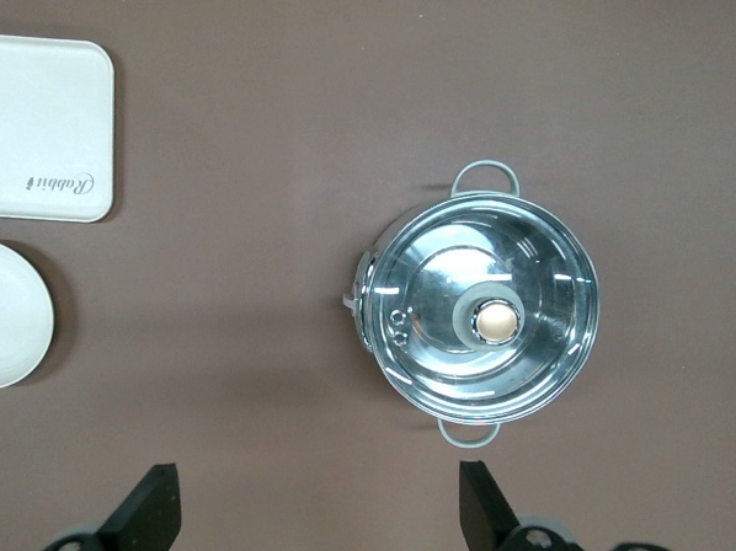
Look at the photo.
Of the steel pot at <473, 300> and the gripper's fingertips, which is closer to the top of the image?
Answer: The steel pot at <473, 300>.
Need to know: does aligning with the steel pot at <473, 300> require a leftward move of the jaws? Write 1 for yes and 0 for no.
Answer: 0
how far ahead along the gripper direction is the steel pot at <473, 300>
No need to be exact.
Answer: 29 centimetres.
